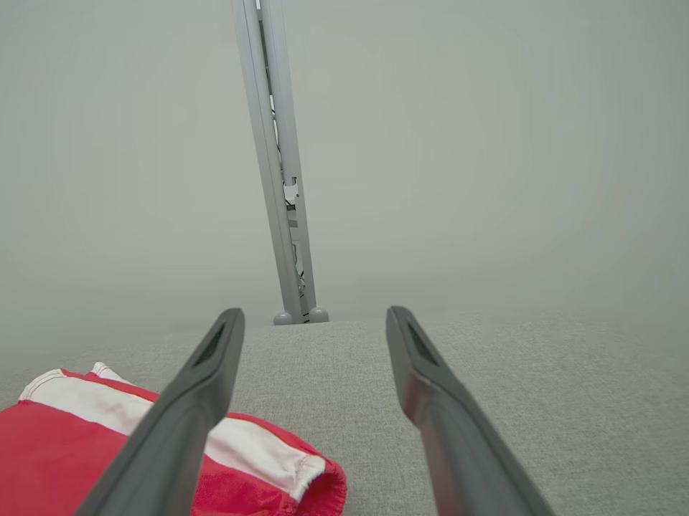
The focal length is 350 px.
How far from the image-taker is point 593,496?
0.192 metres

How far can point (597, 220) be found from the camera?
26.32 inches

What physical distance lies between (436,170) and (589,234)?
1.005 feet

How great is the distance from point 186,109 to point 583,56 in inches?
24.52

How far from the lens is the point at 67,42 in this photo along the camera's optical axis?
0.535 meters

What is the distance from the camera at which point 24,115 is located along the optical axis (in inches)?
22.08

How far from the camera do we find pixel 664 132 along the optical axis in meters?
0.620

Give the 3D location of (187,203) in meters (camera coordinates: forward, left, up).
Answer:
(0.627, 0.285, 0.099)

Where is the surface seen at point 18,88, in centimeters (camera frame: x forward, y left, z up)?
(54.8, 54.5, 28.8)

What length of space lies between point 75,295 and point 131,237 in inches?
7.55

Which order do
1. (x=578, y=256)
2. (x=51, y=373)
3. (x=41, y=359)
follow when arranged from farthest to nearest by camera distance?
(x=578, y=256) > (x=41, y=359) > (x=51, y=373)

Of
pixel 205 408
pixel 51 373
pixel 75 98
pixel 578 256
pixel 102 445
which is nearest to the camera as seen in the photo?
pixel 205 408

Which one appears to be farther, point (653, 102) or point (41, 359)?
point (653, 102)

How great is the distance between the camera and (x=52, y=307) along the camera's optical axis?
0.675 m

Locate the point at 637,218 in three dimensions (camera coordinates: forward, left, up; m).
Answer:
(0.668, -0.514, 0.068)

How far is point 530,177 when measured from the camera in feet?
2.108

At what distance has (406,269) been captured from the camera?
69.4 cm

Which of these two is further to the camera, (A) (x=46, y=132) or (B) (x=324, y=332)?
(A) (x=46, y=132)

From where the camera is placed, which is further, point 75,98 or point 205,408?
point 75,98

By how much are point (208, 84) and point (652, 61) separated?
0.687 meters

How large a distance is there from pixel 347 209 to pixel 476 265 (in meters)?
0.268

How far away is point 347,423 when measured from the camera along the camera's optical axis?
24.6 centimetres

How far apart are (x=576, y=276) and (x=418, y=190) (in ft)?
1.151
